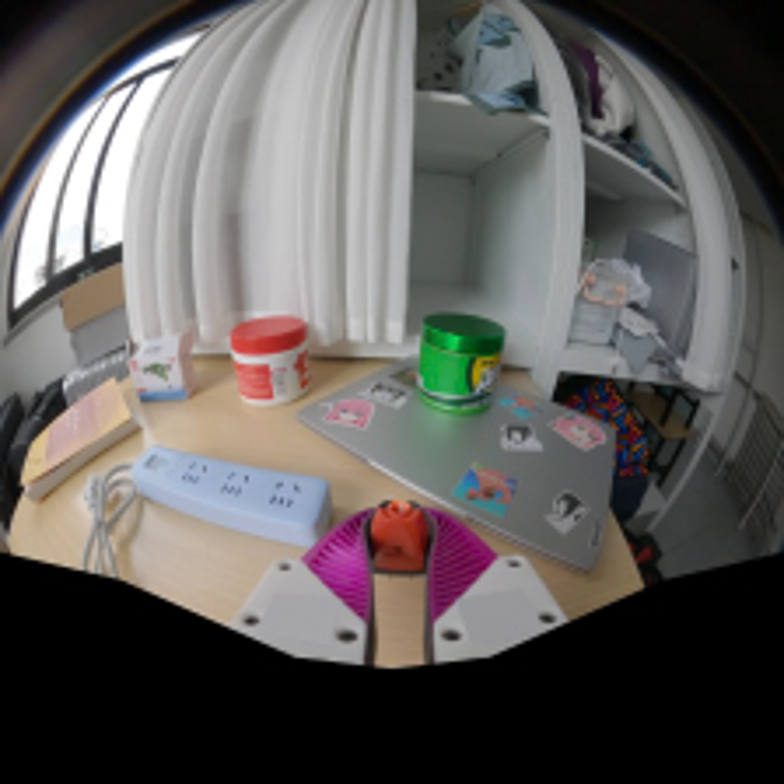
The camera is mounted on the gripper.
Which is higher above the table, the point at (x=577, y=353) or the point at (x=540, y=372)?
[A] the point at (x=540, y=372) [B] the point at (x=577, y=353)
[B] the point at (x=577, y=353)
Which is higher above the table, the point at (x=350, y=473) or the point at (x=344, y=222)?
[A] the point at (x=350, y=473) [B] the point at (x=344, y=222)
[B] the point at (x=344, y=222)
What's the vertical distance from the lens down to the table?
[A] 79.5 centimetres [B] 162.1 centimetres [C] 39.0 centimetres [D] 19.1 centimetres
[D] 19.1 centimetres
